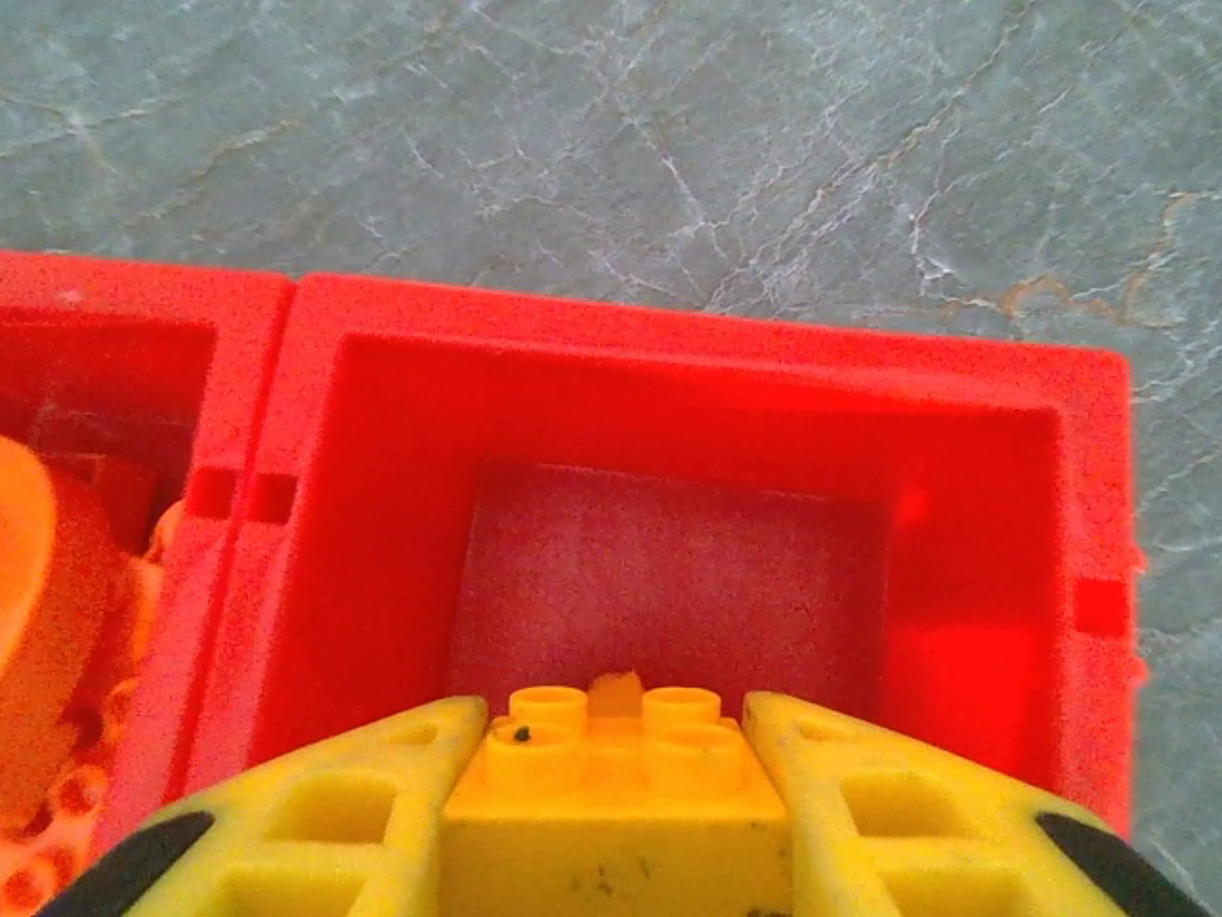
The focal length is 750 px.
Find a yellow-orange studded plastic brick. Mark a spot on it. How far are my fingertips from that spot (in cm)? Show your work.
Where the fingertips would meet: pixel (621, 733), depth ≈ 9.3 cm
Yellow-orange studded plastic brick: pixel (615, 770), depth ≈ 7.5 cm
Ahead = object depth - fingertip depth = 7.5 - 9.3 = -1.8 cm
Right of the fingertips ≈ -0.1 cm
Down from the fingertips ≈ -0.3 cm
Total distance = √(ahead² + right² + down²) = √((-1.8)² + (-0.1)² + (-0.3)²) = 1.8 cm
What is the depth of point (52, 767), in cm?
12.6
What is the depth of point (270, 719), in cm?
10.0
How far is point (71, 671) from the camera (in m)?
0.126
